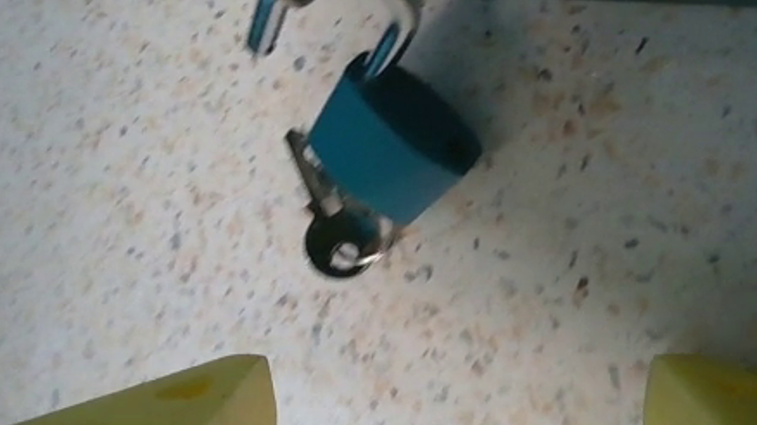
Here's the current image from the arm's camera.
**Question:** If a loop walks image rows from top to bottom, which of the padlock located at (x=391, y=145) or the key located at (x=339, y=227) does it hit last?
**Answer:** The key

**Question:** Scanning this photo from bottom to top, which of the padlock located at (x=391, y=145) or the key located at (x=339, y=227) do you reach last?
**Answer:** The padlock

